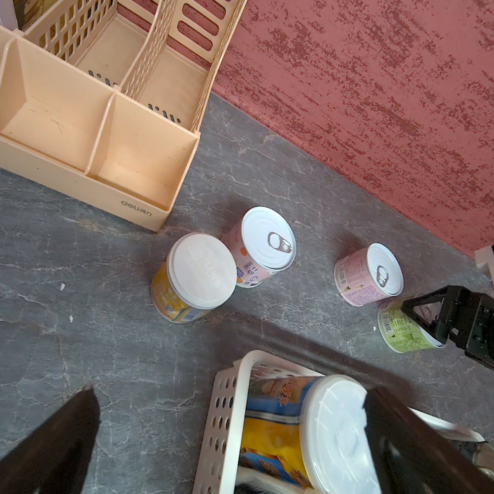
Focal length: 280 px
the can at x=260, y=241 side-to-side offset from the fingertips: 3.3cm right
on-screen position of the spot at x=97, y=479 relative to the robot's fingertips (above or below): below
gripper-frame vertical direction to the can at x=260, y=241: down
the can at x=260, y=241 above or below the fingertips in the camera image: above
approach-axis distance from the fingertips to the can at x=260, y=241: 21.8cm
